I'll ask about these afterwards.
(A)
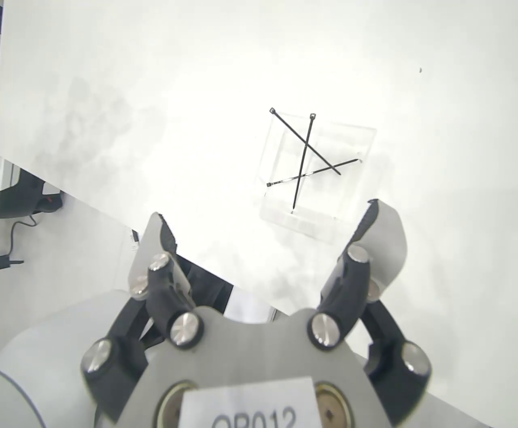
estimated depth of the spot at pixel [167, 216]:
0.28 metres
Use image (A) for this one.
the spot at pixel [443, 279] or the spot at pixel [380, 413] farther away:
the spot at pixel [443, 279]
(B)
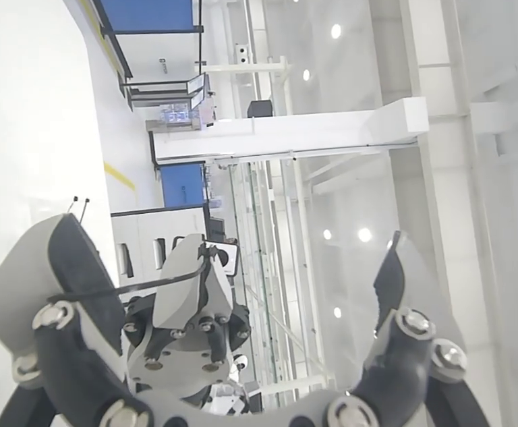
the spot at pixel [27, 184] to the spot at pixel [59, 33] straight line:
0.29 metres
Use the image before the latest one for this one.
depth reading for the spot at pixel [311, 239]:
0.21 metres
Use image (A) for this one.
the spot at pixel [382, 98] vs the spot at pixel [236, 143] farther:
the spot at pixel [236, 143]
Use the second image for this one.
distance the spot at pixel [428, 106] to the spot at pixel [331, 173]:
1.55 metres
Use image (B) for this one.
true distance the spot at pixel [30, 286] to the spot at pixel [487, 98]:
3.83 metres
